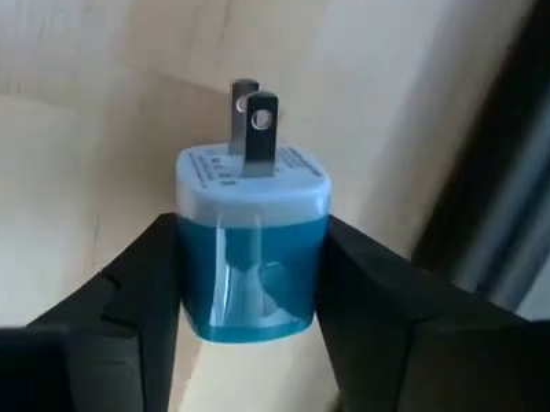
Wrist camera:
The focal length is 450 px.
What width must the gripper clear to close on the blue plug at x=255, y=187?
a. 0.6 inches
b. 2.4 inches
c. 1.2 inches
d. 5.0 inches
c. 1.2 inches
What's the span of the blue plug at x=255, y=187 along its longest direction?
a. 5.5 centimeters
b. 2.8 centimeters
a. 5.5 centimeters
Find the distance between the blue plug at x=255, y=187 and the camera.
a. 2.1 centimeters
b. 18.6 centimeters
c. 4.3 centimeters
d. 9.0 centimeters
d. 9.0 centimeters
